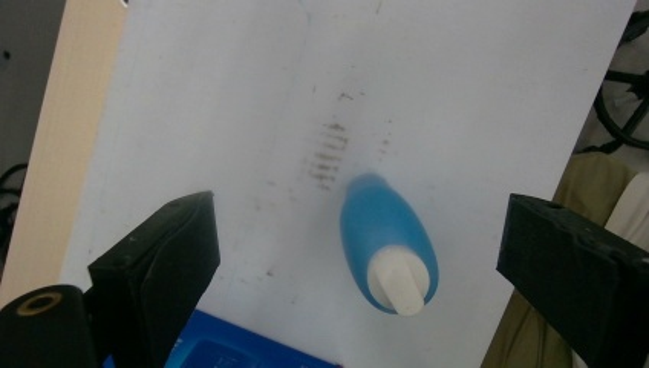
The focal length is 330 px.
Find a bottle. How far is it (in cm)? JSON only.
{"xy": [386, 243], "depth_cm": 19.2}
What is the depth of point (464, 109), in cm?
34.7
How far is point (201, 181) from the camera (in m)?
0.378
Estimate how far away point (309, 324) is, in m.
0.381
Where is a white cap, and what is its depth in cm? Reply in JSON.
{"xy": [397, 272], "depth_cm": 17.3}
